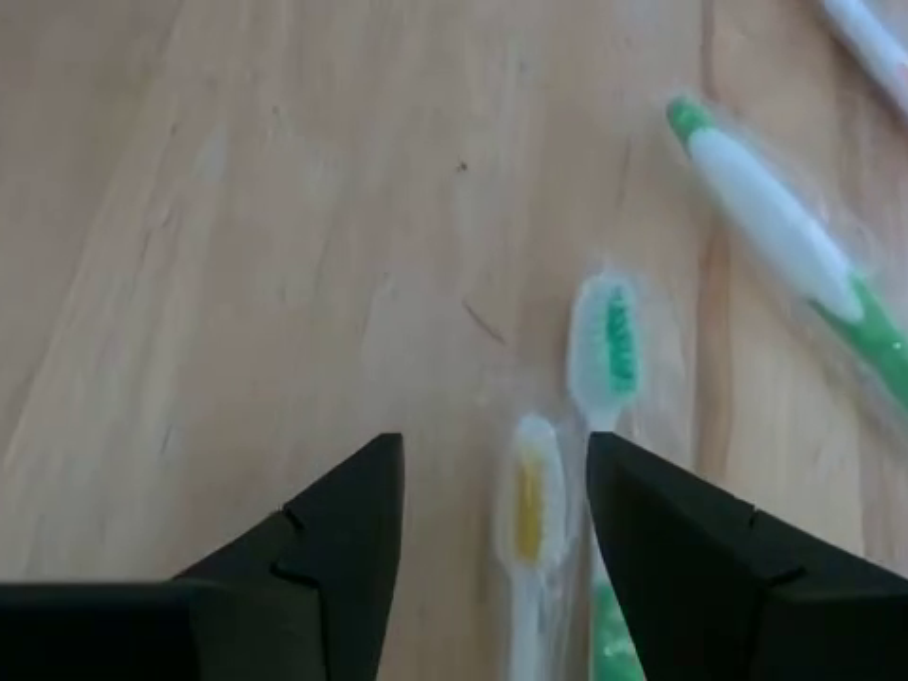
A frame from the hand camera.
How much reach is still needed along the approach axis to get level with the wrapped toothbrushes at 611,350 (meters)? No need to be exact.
0.04 meters.

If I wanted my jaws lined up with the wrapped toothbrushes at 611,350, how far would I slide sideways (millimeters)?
Right: 30 millimeters.

